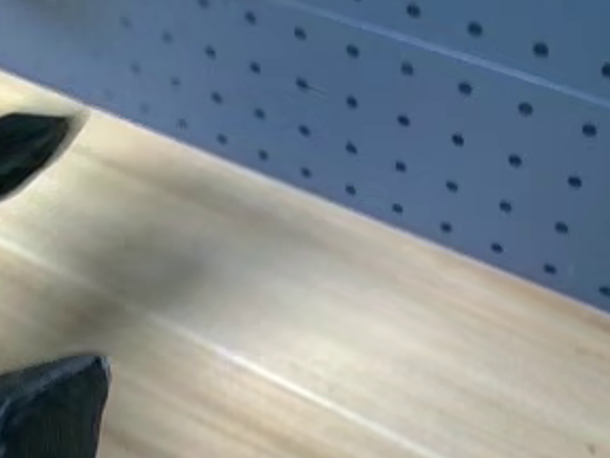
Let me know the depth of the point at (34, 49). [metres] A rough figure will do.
Roughly 0.47 m
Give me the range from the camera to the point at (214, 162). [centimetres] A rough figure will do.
Roughly 42 cm
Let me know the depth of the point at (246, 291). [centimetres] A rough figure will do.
Roughly 36 cm
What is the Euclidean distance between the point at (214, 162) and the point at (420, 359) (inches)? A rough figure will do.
Roughly 6 in
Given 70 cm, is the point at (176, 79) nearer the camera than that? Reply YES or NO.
YES
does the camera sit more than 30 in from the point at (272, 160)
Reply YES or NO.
NO
